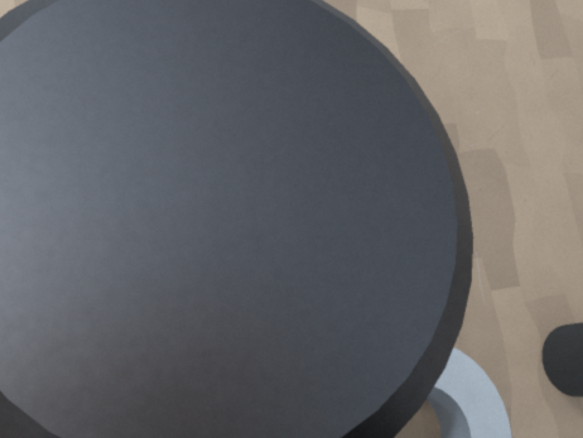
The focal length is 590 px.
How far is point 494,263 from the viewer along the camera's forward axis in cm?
20.8

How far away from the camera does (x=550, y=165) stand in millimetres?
225

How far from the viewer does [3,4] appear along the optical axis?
0.629 feet

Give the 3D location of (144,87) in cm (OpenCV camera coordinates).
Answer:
(-1.3, -1.1, 5.2)

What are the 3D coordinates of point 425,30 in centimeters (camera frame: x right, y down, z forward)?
(5.2, -7.2, 22.8)

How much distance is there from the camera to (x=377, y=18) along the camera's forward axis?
0.225 m

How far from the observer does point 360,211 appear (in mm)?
53

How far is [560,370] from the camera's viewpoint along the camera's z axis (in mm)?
193

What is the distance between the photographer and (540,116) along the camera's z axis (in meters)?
0.231

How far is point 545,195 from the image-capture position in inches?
8.71

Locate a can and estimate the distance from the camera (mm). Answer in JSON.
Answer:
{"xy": [181, 241], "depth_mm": 49}
